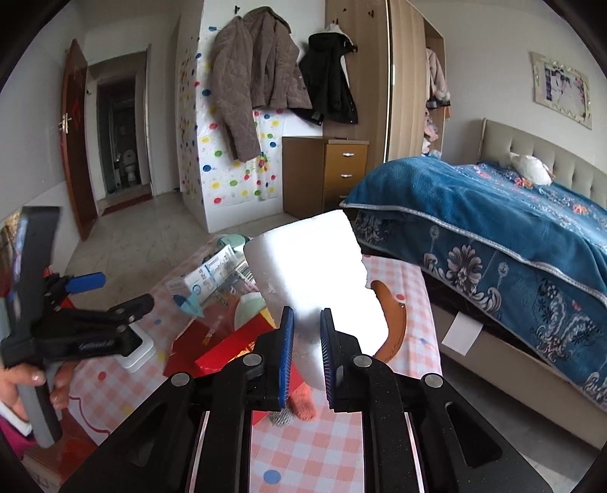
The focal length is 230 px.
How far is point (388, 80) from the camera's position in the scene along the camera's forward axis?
110.9 centimetres

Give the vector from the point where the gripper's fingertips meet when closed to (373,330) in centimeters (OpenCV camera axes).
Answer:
(4.4, 1.3, 2.0)

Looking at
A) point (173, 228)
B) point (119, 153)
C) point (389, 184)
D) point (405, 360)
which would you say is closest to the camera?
point (405, 360)

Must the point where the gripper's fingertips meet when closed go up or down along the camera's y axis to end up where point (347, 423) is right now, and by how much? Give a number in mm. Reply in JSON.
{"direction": "down", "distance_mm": 122}

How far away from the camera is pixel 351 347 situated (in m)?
0.086

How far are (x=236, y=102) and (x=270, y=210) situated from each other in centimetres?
84.7

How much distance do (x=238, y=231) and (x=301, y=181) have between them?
21.09 inches

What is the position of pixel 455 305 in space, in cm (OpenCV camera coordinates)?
(36.6, 11.6, 48.5)

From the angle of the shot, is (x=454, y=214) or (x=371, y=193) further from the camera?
(x=371, y=193)

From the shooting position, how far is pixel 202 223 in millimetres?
1534

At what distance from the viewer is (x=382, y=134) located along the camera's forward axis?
4.329 feet

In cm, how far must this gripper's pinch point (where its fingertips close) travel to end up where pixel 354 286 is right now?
3.6

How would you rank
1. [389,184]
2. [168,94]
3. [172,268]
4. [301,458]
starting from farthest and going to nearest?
1. [168,94]
2. [172,268]
3. [389,184]
4. [301,458]

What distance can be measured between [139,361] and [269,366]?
241 millimetres

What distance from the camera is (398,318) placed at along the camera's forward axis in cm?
29.4

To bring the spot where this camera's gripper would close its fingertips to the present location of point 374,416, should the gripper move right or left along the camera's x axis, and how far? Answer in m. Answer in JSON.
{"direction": "right", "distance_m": 0.017}

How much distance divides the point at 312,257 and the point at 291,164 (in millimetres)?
1550

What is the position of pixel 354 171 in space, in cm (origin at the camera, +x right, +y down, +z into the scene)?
(31.5, -57.6, 145.7)

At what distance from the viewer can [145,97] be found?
1.794 meters

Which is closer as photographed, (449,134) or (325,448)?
(325,448)

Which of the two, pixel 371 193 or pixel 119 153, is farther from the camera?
pixel 119 153

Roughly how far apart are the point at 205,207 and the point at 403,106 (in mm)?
1540

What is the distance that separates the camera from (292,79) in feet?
3.869

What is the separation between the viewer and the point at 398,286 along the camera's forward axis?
14.74 inches

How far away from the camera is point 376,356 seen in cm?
24.6

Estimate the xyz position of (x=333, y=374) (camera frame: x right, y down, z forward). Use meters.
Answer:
(0.009, 0.039, 0.072)

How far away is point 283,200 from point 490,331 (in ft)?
5.245
